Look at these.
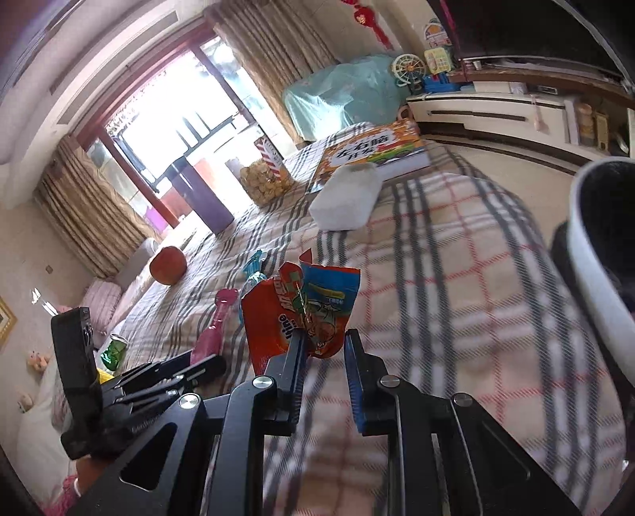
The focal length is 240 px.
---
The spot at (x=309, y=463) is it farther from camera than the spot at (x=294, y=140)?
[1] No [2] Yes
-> [1]
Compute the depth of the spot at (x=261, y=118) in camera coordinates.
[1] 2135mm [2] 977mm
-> [1]
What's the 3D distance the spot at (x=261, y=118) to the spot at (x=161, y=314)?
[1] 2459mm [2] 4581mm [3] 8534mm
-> [1]
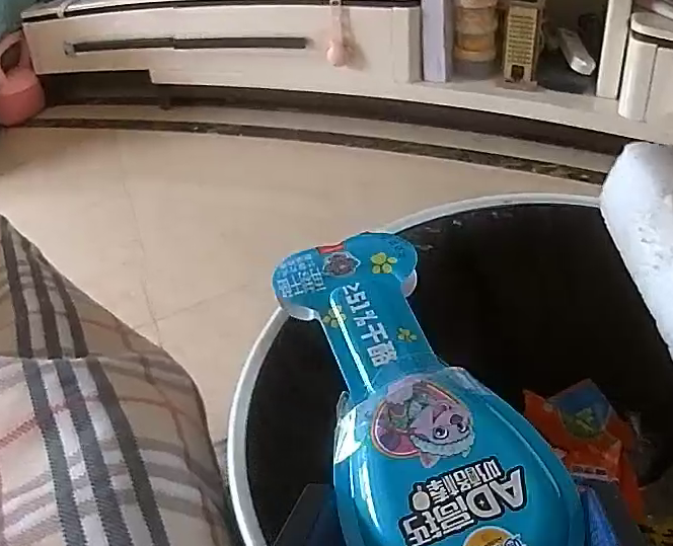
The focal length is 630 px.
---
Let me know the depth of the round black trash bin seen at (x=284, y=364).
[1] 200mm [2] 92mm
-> [1]
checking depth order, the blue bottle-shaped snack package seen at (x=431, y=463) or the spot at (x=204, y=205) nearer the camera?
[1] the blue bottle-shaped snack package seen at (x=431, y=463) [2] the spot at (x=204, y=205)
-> [1]
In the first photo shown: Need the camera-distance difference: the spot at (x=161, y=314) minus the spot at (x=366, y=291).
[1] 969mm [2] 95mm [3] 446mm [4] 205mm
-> [4]
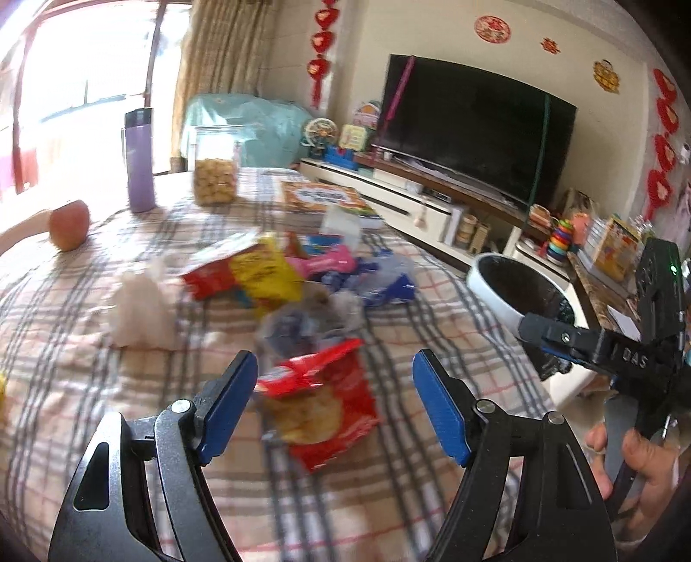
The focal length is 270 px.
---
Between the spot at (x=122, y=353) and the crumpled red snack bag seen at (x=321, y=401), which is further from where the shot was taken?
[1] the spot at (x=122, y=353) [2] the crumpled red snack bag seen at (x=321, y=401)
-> [1]
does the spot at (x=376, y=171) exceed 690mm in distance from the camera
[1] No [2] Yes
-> [2]
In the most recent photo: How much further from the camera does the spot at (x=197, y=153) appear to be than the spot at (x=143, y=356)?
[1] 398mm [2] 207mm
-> [2]
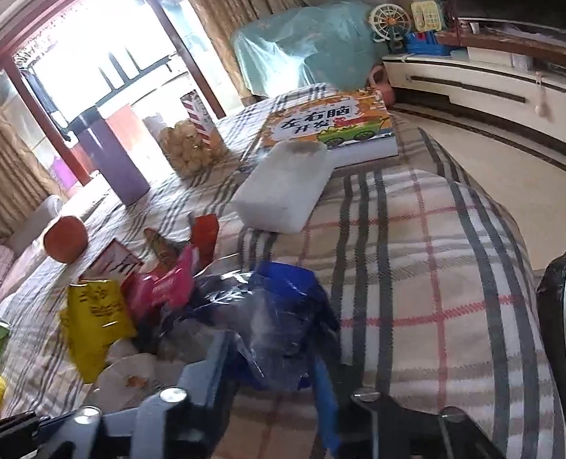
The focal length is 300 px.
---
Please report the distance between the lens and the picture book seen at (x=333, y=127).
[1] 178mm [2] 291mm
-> [2]
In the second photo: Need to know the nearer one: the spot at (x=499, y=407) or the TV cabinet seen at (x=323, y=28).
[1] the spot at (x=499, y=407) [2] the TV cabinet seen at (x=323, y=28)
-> [1]
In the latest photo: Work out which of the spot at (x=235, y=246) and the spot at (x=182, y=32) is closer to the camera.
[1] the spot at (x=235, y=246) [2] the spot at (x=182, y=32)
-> [1]
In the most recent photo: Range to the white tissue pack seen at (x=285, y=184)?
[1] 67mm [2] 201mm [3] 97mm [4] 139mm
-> [2]
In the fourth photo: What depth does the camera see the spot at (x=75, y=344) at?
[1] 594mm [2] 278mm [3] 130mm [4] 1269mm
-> [3]
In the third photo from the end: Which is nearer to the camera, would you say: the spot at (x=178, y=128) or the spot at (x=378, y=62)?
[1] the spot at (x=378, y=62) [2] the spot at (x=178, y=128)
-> [1]
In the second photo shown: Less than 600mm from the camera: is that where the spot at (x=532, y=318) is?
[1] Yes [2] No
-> [1]
